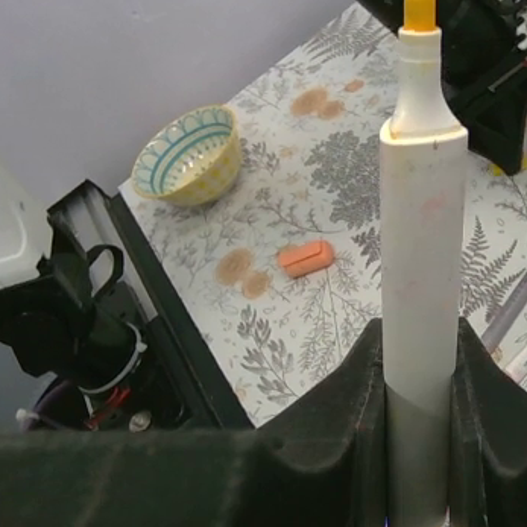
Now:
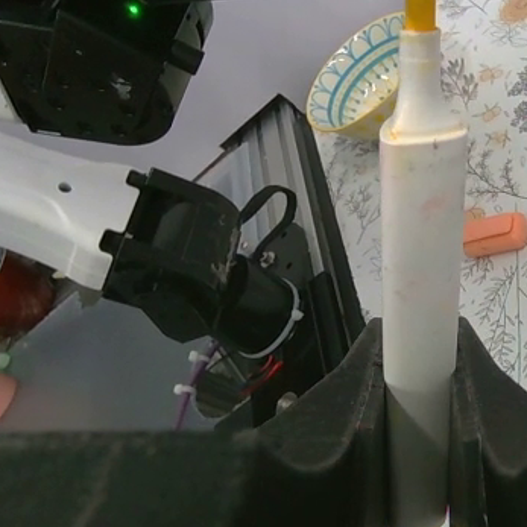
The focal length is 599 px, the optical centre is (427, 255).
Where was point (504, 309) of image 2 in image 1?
[322, 307]
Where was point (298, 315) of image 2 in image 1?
[142, 347]
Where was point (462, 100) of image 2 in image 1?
[268, 171]
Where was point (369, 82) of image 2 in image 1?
[185, 162]
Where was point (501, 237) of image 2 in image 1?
[314, 258]
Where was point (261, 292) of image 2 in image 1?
[107, 329]
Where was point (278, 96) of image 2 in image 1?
[86, 181]
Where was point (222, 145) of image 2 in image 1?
hidden
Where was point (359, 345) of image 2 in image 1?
on the gripper
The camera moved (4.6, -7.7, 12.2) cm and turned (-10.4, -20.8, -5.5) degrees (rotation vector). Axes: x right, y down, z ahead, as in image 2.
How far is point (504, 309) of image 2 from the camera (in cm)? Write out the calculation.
Same point in image 1: (322, 307)
Lens distortion: small
Corrected for the turn = (322, 307) rotated by (10.4, 20.8, 5.5) degrees = (543, 197)
Disparity in y = 197 - 309 = -112 px
Pixels from centre = 197 - 255 = -58 px
Depth = (focal length * move down - pixels from centre * move ahead) / disparity = (599 * (-7.7) - (-58) * 12.2) / (-112) = (-4612.3 - (-707.6)) / (-112) = -3904.7 / (-112) = 34.9 cm
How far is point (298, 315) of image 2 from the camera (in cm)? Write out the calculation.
Same point in image 1: (142, 347)
Lens distortion: small
Corrected for the turn = (142, 347) rotated by (10.4, 20.8, 5.5) degrees = (378, 218)
Disparity in y = 218 - 315 = -97 px
Pixels from centre = 218 - 255 = -37 px
Depth = (focal length * move down - pixels from centre * move ahead) / disparity = (599 * (-7.7) - (-37) * 12.2) / (-97) = (-4612.3 - (-451.4)) / (-97) = -4160.9 / (-97) = 42.9 cm
